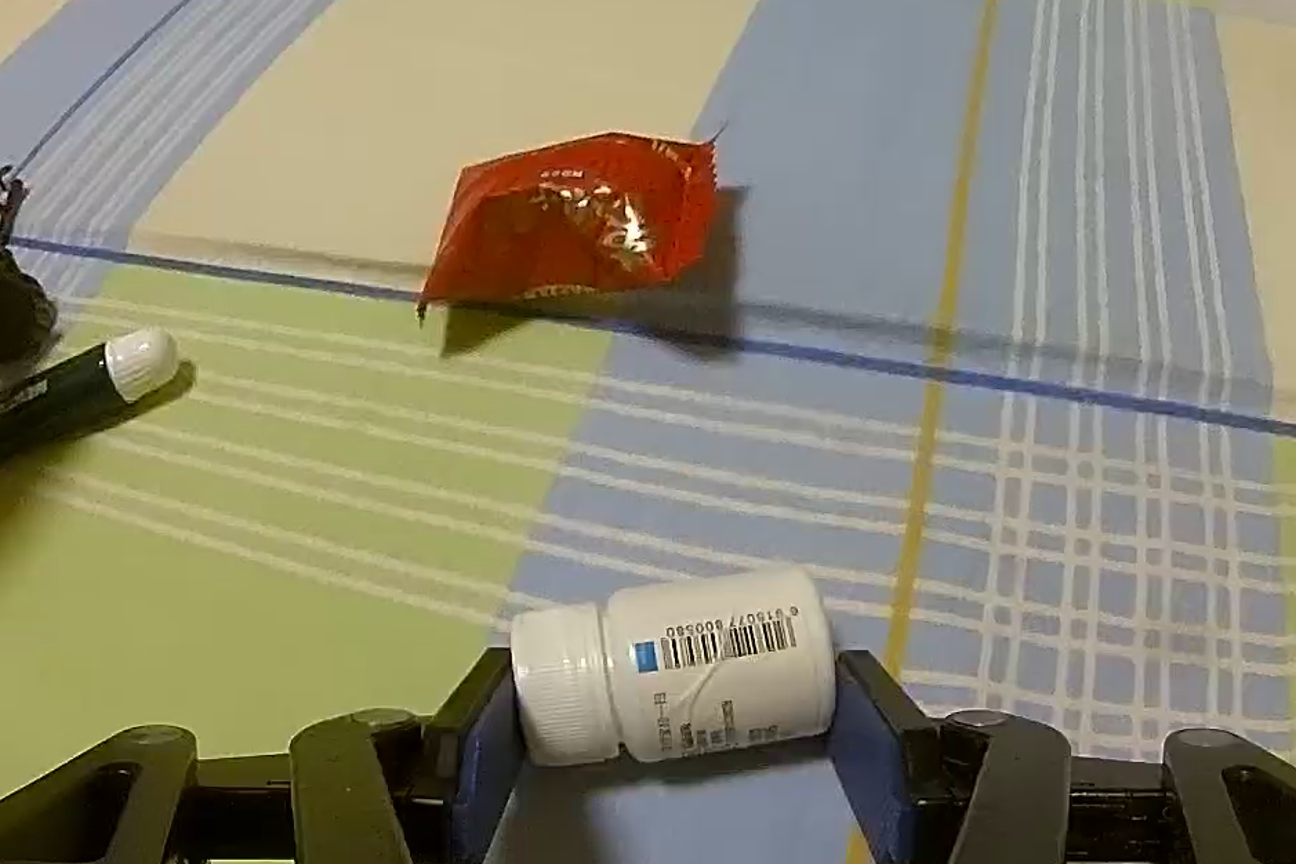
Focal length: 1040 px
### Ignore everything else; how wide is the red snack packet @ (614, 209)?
I'd put it at 0.032 m.

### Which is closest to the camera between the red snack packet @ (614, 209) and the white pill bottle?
The white pill bottle is in front.

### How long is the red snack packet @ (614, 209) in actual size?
Estimated 0.057 m.

